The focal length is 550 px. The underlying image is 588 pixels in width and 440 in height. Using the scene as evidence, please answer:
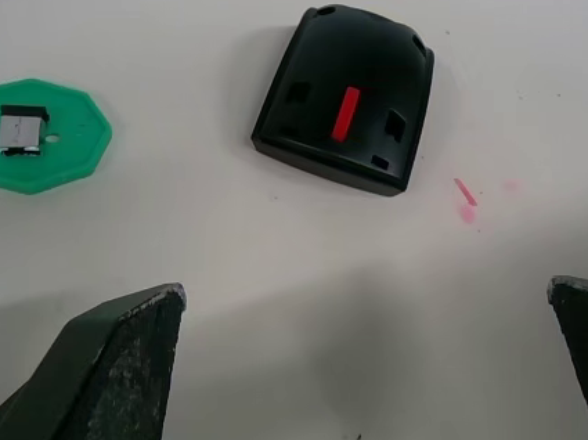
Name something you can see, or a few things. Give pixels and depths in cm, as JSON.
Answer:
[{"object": "receiver", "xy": [20, 133], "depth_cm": 17.5}]

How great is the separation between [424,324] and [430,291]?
1.4cm

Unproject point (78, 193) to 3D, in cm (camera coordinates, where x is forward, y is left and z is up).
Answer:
(17.9, 7.0, 0.8)

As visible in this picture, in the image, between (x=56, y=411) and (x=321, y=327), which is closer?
(x=56, y=411)

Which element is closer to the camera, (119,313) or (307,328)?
(119,313)

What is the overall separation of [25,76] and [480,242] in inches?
7.08

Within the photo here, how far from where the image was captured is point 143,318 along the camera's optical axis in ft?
0.267

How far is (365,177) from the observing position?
0.617 ft

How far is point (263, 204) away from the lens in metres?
0.191

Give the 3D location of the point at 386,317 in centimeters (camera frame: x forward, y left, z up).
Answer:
(16.8, -2.9, -3.1)

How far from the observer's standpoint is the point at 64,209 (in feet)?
0.569

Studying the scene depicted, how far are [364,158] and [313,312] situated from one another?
0.056 meters

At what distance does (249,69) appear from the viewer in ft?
0.771

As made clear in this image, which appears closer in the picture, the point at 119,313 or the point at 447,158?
the point at 119,313

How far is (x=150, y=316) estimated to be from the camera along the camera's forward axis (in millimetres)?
84

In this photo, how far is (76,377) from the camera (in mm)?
64

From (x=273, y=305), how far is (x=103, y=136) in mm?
81

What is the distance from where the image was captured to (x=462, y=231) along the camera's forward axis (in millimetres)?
197
